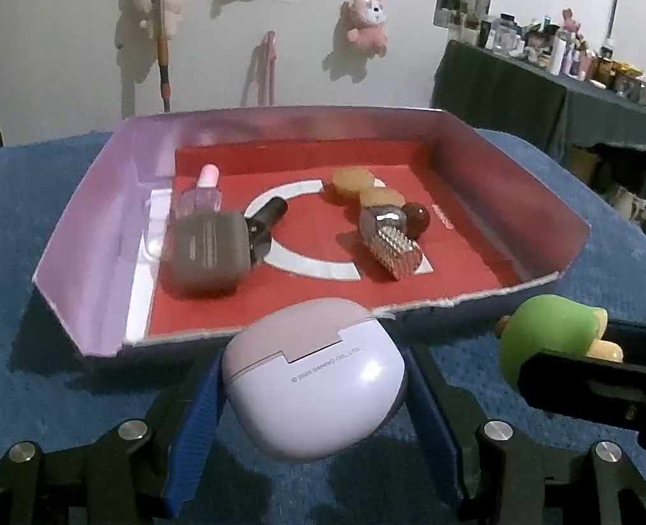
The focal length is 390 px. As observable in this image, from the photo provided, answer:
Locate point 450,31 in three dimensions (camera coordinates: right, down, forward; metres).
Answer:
(0.559, -0.996, 1.439)

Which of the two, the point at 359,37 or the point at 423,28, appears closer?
the point at 359,37

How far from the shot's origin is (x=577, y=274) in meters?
0.293

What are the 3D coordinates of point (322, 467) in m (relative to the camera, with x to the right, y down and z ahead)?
(0.000, 0.094, 0.165)

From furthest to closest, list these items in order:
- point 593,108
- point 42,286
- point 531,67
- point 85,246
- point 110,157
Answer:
point 531,67, point 593,108, point 110,157, point 85,246, point 42,286

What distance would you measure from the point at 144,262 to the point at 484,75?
1479 millimetres

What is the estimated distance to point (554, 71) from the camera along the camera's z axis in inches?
48.95

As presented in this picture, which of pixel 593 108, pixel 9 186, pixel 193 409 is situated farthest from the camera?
pixel 593 108

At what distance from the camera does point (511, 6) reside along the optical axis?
1.409m

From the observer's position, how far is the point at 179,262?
0.768ft

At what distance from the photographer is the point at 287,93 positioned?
142.1 cm

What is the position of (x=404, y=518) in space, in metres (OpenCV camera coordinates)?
(0.037, 0.114, 0.146)

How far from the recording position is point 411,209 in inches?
11.77

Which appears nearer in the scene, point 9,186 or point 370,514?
point 370,514

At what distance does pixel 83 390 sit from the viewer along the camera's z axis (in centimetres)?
17.7

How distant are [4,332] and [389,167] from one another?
1.214ft

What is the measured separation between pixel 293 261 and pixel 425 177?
0.605 ft

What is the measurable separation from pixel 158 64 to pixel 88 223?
3.650 ft

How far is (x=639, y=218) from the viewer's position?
1663mm

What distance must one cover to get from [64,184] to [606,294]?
525 millimetres

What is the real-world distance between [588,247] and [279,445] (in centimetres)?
36.7

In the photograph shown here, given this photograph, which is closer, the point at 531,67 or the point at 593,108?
the point at 593,108

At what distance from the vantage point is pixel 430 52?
4.858ft
